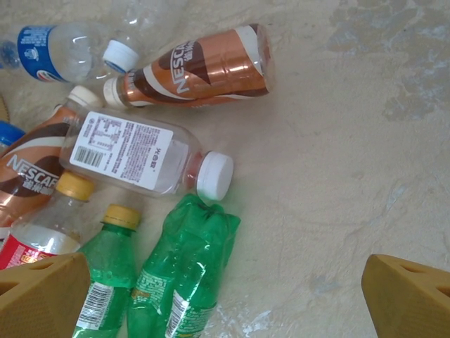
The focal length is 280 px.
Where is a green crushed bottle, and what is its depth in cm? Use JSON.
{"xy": [178, 282], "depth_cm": 20.3}
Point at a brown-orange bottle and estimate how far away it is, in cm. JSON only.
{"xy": [31, 169], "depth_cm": 25.2}
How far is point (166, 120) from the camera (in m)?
0.285
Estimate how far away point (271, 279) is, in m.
0.229
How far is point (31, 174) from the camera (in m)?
0.252
